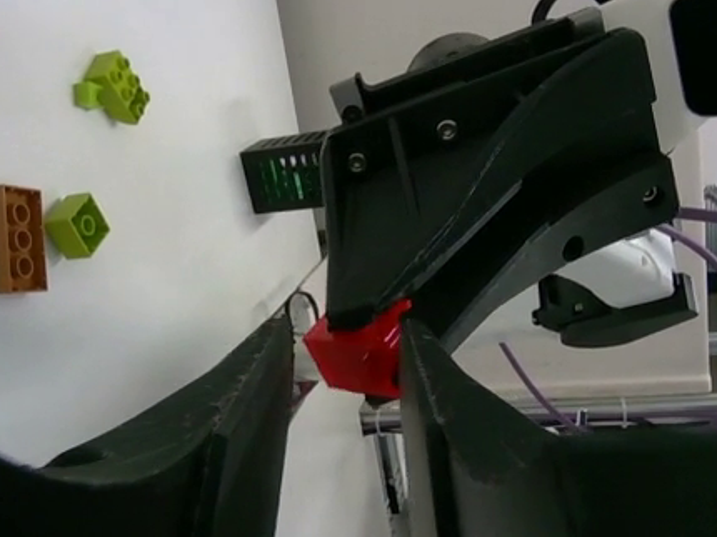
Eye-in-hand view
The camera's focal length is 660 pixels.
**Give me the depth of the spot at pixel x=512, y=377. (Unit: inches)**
41.5 inches

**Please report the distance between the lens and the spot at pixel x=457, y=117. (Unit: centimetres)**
19.7 centimetres

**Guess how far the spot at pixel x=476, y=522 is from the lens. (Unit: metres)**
0.048 metres

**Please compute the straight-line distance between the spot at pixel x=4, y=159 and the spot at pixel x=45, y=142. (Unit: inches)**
1.6 inches

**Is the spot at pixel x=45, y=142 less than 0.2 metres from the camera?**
No

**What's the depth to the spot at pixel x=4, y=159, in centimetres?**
39.6 centimetres

